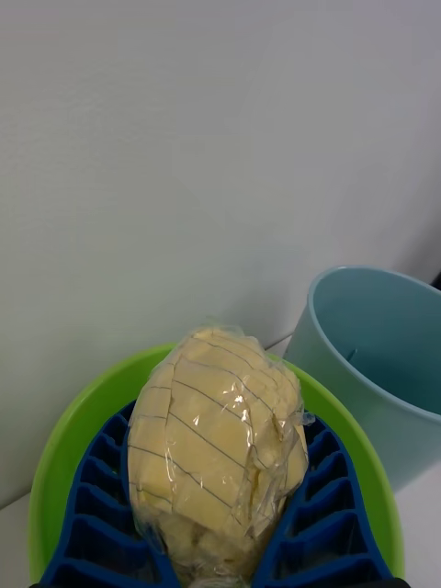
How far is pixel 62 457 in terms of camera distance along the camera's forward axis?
17.0 centimetres

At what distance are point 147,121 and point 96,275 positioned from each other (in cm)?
10.9

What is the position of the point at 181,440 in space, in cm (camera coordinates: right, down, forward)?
(-0.9, 3.6, 8.9)

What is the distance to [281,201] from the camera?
35.7 cm

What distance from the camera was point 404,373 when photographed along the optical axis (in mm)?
372

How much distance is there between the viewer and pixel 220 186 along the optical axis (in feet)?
0.947

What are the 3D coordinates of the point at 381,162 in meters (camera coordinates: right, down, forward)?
(0.204, -0.168, 0.449)

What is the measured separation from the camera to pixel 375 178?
465mm

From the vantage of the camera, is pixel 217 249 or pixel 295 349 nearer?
pixel 295 349

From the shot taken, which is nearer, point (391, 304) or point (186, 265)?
point (186, 265)

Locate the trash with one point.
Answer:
(217, 442)

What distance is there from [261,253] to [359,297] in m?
0.110

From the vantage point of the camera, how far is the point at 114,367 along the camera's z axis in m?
0.204

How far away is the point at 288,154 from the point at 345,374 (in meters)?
0.199

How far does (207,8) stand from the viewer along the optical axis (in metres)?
0.201

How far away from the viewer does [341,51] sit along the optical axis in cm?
29.1
